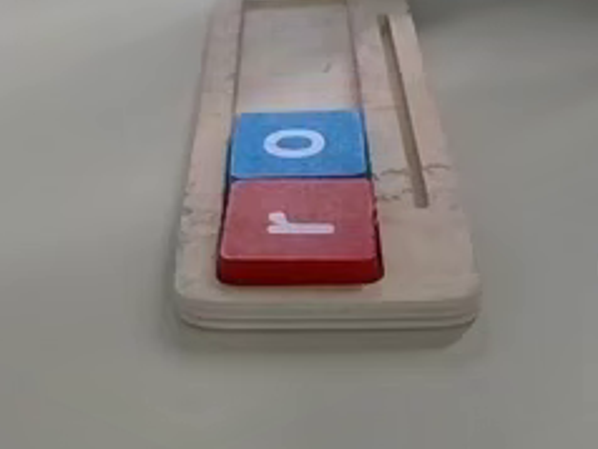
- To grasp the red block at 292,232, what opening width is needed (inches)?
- 1.2 in
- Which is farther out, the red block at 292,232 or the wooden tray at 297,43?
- the wooden tray
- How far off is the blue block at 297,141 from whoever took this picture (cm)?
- 23.0 cm
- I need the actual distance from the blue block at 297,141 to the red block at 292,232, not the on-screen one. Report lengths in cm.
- 3.6 cm
